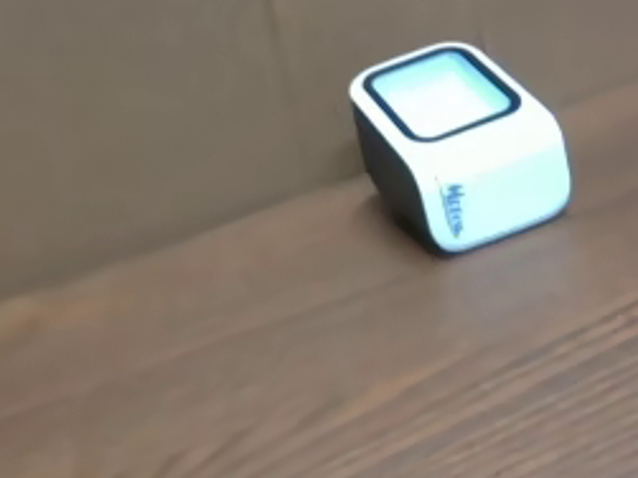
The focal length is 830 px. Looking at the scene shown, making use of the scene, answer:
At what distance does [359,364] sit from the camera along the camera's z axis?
426 mm

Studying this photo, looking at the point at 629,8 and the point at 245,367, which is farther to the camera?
the point at 629,8

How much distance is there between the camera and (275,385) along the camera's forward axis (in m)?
0.423

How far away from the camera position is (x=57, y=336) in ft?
1.706

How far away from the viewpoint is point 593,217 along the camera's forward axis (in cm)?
51.1

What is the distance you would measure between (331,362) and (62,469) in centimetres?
14.9

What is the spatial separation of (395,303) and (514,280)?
0.208ft

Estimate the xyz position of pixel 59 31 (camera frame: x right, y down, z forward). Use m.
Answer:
(-0.178, -0.142, 0.559)

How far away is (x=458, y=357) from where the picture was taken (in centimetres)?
41.4

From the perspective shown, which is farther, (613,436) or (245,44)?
(245,44)

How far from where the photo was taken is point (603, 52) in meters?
0.682

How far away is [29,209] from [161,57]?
0.147 meters

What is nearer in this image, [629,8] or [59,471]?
[59,471]

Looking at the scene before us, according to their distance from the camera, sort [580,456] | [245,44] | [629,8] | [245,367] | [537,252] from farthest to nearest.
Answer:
1. [629,8]
2. [245,44]
3. [537,252]
4. [245,367]
5. [580,456]

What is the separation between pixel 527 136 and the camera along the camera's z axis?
49.9 cm

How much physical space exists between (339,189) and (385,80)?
0.352 feet

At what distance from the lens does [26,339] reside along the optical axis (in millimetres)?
527

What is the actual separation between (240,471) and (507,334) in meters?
0.149

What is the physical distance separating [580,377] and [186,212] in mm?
337

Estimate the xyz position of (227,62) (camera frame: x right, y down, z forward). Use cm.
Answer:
(-6.7, -12.5, 60.1)

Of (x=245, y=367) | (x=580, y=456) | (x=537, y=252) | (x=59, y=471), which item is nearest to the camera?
(x=580, y=456)

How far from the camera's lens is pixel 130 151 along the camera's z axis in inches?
23.64

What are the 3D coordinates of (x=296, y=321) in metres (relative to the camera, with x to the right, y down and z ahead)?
(-0.015, 0.048, 0.475)
